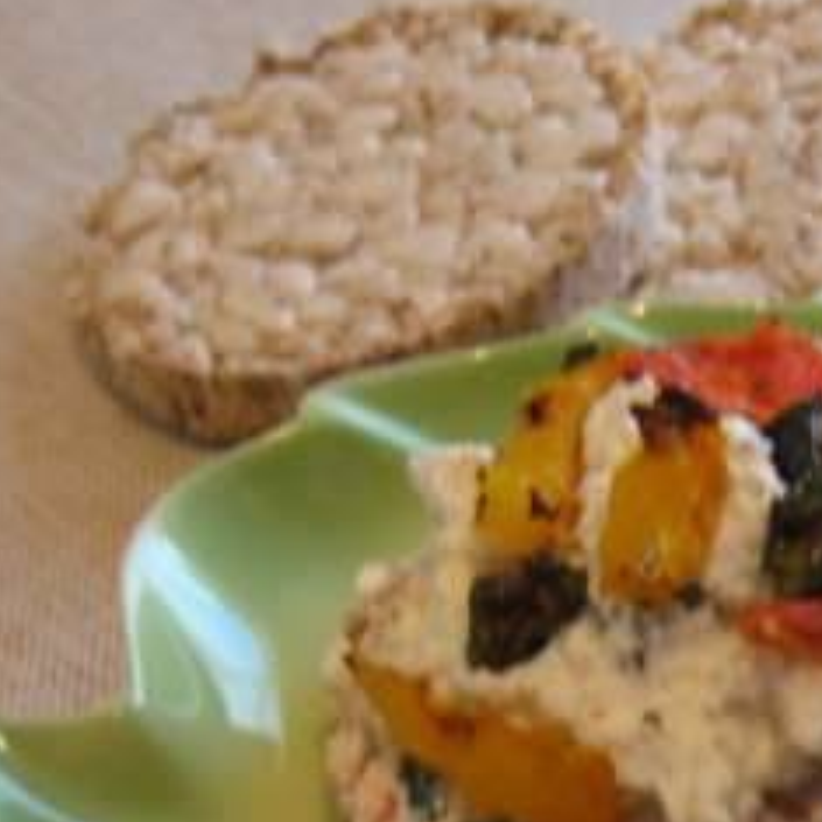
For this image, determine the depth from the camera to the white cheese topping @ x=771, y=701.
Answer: 12.6 in
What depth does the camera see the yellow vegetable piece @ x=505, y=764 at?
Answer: 12.7 in
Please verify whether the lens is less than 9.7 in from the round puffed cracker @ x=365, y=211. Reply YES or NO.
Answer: NO
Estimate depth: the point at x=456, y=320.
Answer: 16.7 in
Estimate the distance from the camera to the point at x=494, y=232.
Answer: 17.3 in
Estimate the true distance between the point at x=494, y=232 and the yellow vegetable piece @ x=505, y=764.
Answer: 5.3 in
